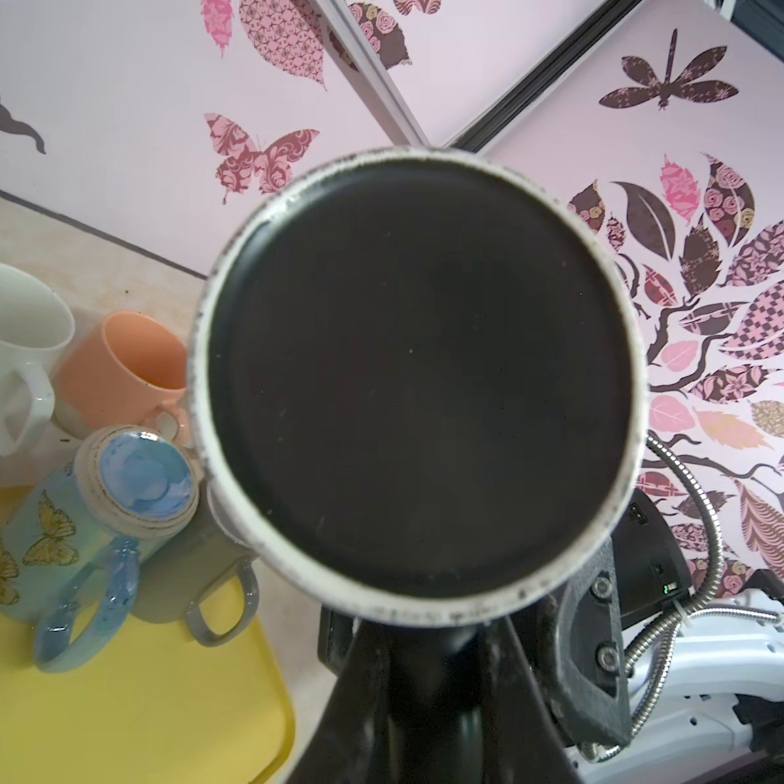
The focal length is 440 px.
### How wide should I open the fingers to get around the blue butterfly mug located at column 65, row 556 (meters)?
approximately 0.090m

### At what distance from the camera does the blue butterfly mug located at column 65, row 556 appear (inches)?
approximately 10.8in

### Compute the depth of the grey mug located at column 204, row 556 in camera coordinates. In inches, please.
approximately 13.2in

